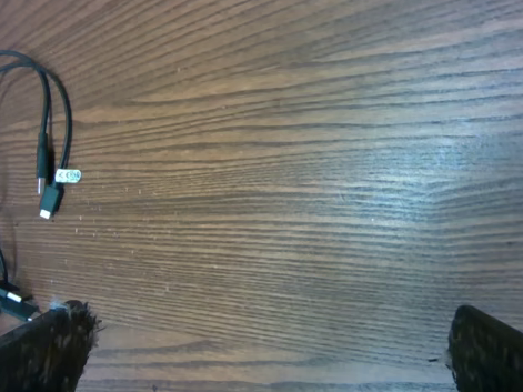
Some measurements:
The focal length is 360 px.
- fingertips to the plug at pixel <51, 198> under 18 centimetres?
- no
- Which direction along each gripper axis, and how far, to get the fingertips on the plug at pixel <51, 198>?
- 18.2 centimetres left, 5.4 centimetres down, 18.5 centimetres forward
